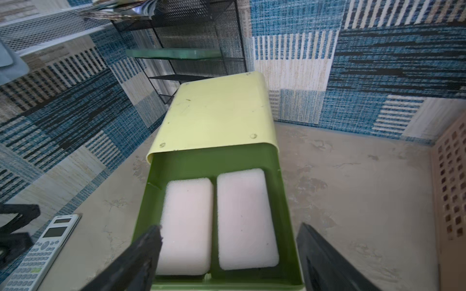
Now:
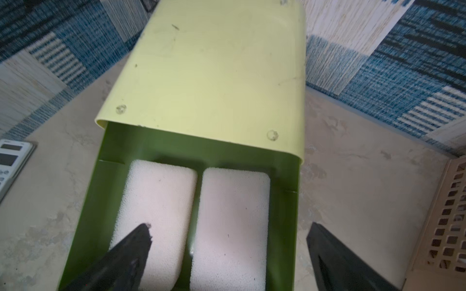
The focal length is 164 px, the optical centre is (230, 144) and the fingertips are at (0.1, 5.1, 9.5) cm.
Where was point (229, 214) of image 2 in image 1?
[239, 201]
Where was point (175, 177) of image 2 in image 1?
[198, 185]
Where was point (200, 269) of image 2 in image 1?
[224, 247]
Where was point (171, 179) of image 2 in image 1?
[195, 187]
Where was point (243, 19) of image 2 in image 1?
[227, 87]
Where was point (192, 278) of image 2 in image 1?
[220, 254]
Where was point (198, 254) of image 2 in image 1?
[222, 236]
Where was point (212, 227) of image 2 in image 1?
[229, 213]
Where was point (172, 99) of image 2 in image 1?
[191, 133]
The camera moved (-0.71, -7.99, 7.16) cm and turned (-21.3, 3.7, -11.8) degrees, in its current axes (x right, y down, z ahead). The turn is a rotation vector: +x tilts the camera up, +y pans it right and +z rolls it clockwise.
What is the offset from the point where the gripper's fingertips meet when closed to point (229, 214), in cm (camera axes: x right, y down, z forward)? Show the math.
Same point in image 1: (239, 201)
Lens distortion: small
With the camera's turn undone = (239, 201) rotated by (21.3, -3.7, 11.8) degrees = (223, 138)
Parallax in y = 138 − 214 = -76 px
Pixels from centre = 138 − 144 = -6 px
Depth = (focal length × move down − pixels from centre × move ahead) ÷ parallax = (164 × (-7.99) − (-6) × 7.16) ÷ (-76) = (-1310.36 − (-42.96)) ÷ (-76) = -1267.4 ÷ (-76) = 16.7 cm
Right of the camera ≈ 0.0 cm
Down from the camera ≈ 6.7 cm
From the fingertips = (right, down, depth) − fingertips = (0.0, 6.7, 16.7) − (0.1, 5.1, 9.5) = (-0.1, 1.6, 7.2) cm
Between the fingers? no
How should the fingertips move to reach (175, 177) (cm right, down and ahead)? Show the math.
Same point in image 1: (198, 185)
Lens distortion: small
With the camera's turn undone = (198, 185) rotated by (21.3, -3.7, 11.8) degrees = (186, 115)
Parallax in y = 115 − 177 = -62 px
Pixels from centre = 115 − 144 = -29 px
Depth = (focal length × move down − pixels from centre × move ahead) ÷ parallax = (164 × (-7.99) − (-29) × 7.16) ÷ (-62) = (-1310.36 − (-207.64)) ÷ (-62) = -1102.72 ÷ (-62) = 17.8 cm
Right of the camera ≈ -5.9 cm
Down from the camera ≈ 3.4 cm
From the fingertips = (right, down, depth) − fingertips = (-5.9, 3.4, 17.8) − (0.1, 5.1, 9.5) = (-6.0, -1.7, 8.3) cm
Between the fingers? no
